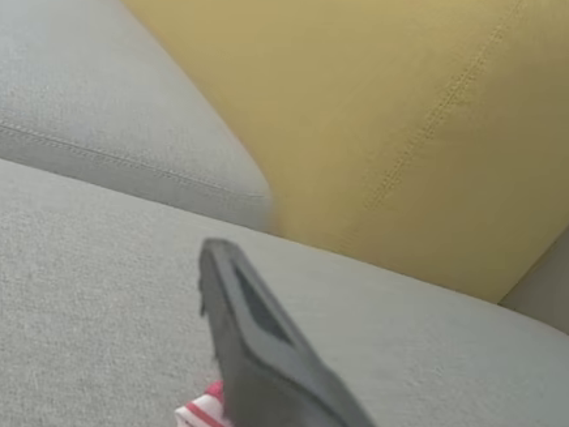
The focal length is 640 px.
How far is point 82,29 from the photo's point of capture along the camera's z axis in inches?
34.75

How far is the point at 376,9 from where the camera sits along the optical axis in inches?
32.94

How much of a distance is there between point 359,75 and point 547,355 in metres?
0.364

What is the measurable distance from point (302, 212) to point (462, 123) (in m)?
0.202

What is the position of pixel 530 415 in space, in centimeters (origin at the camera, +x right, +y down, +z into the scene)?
(16.0, 13.8, 50.3)

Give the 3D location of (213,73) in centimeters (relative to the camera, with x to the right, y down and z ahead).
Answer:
(-11.6, -23.6, 109.5)

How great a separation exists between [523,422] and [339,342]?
0.140m

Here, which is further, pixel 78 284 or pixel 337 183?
pixel 337 183

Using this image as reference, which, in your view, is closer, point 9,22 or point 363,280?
point 363,280

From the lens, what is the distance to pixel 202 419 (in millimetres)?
278

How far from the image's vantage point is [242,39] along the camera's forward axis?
1.048 metres

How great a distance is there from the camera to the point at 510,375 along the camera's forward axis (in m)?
0.555

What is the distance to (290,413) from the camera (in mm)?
78

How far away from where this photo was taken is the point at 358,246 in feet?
2.661

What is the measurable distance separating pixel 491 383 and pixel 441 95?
0.340 m

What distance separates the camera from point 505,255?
90.2 centimetres

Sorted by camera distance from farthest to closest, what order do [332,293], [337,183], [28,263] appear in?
[337,183], [332,293], [28,263]

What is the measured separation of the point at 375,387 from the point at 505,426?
10.3 cm

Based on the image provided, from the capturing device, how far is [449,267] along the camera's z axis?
0.874 metres

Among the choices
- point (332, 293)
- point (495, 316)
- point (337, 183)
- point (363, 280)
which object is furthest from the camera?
point (337, 183)

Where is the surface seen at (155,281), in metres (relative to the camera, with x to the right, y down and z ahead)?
(-0.075, 0.041, 0.382)

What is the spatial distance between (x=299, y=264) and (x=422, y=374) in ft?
0.399

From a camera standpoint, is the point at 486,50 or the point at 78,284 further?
the point at 486,50
